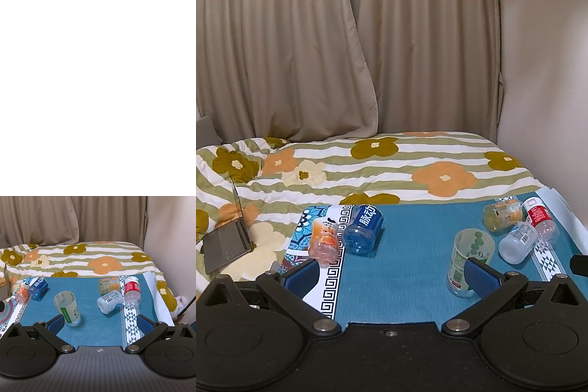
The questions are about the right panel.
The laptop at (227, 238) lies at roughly 0.699 m from the camera.
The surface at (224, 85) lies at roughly 1.102 m from the camera.
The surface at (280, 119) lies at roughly 1.406 m from the camera.
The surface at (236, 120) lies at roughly 1.283 m from the camera.
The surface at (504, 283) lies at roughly 0.083 m from the camera.
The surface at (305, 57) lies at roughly 1.134 m from the camera.
